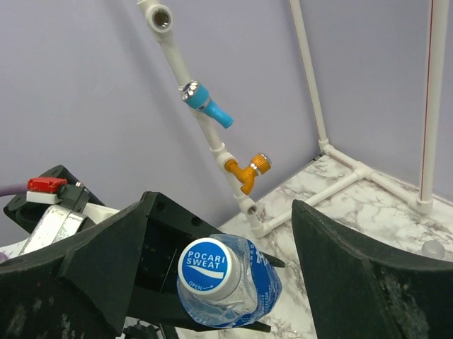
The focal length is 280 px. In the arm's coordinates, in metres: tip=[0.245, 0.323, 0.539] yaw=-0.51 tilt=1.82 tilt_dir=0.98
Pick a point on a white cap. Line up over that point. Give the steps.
White cap: at (208, 265)
Spot straight below the gripper: (243, 260)
Offset right in the picture ≈ -0.010 m
Offset up in the picture ≈ -0.023 m
Picture right, in the arm's axes = (cos(yaw), sin(yaw)) = (cos(-0.51), sin(-0.51)) = (0.873, -0.488)
Picture up, in the arm's axes = (-sin(yaw), cos(yaw)) = (0.488, 0.873)
Move = offset right × picture right + offset up × picture up = -0.010 × (0.873, -0.488) + (-0.023) × (0.488, 0.873) = (-0.020, -0.015) m
Goal = tip + move = (0.245, 0.323) + (-0.020, -0.015) = (0.225, 0.308) m
Length of the move = √((-0.020)² + (-0.015)²) = 0.025 m
Lined up before the move (within 0.02 m)? 0.025 ≥ 0.02, so no
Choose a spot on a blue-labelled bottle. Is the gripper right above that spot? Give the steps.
Blue-labelled bottle: at (228, 285)
Spot straight below the gripper: (243, 260)
Offset right in the picture ≈ -0.004 m
Offset up in the picture ≈ -0.028 m
Picture right, in the arm's axes = (cos(yaw), sin(yaw)) = (cos(-0.51), sin(-0.51)) = (0.873, -0.488)
Picture up, in the arm's axes = (-sin(yaw), cos(yaw)) = (0.488, 0.873)
Move = offset right × picture right + offset up × picture up = -0.004 × (0.873, -0.488) + (-0.028) × (0.488, 0.873) = (-0.017, -0.022) m
Goal = tip + move = (0.245, 0.323) + (-0.017, -0.022) = (0.228, 0.301) m
Length of the move = √((-0.017)² + (-0.022)²) = 0.028 m
Lined up (within 0.02 m)? 0.028 ≥ 0.02, so no
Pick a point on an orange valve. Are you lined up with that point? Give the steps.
Orange valve: at (260, 165)
Spot straight below the gripper: (243, 260)
Offset right in the picture ≈ 0.001 m
Offset up in the picture ≈ 0.333 m
Picture right, in the arm's axes = (cos(yaw), sin(yaw)) = (cos(-0.51), sin(-0.51)) = (0.873, -0.488)
Picture up, in the arm's axes = (-sin(yaw), cos(yaw)) = (0.488, 0.873)
Move = offset right × picture right + offset up × picture up = 0.001 × (0.873, -0.488) + 0.333 × (0.488, 0.873) = (0.163, 0.290) m
Goal = tip + move = (0.245, 0.323) + (0.163, 0.290) = (0.408, 0.613) m
Length of the move = √(0.163² + 0.290²) = 0.333 m
Lined up (within 0.02 m)? 0.333 ≥ 0.02, so no
